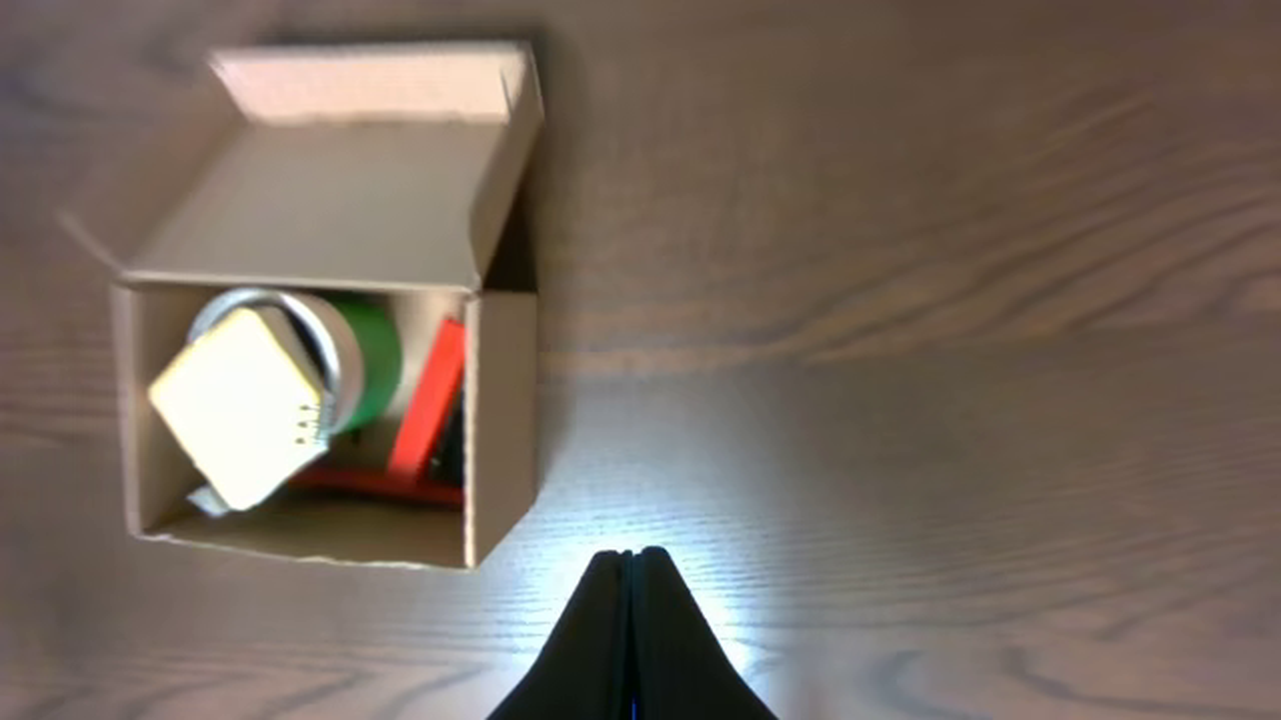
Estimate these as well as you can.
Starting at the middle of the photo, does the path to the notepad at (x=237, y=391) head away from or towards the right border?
Away from

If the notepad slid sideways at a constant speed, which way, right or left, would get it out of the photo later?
Right

